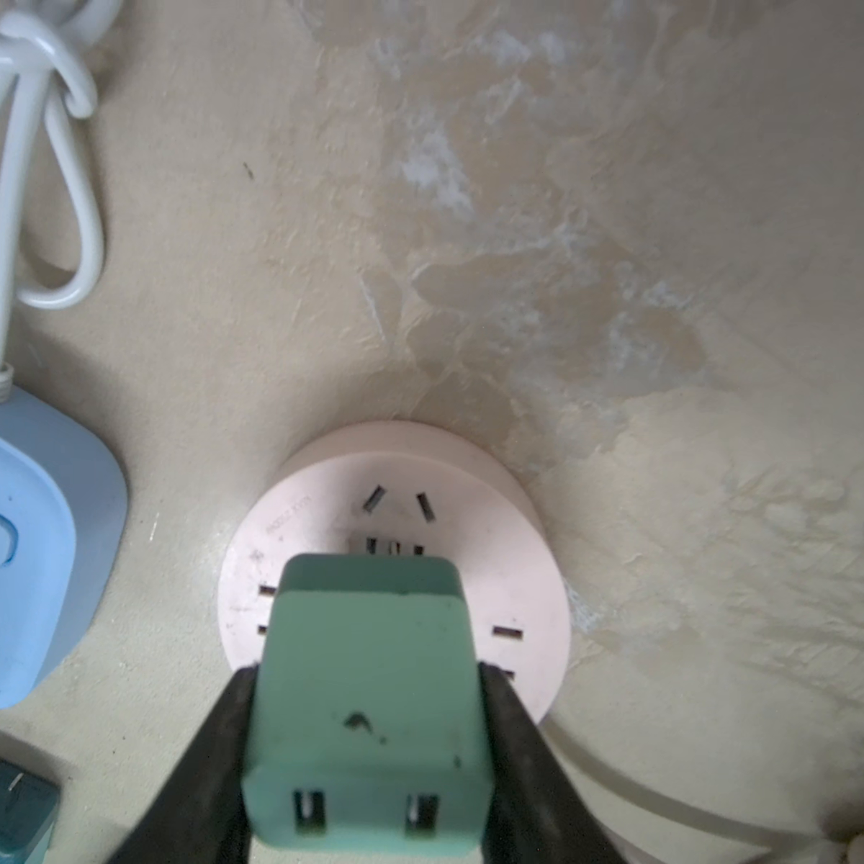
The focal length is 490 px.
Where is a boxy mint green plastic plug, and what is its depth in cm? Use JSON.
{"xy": [369, 757], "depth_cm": 7.6}
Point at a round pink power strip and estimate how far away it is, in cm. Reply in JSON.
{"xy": [394, 487], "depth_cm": 13.6}
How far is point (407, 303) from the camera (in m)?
0.142
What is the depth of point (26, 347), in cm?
16.3
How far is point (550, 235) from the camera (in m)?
0.133
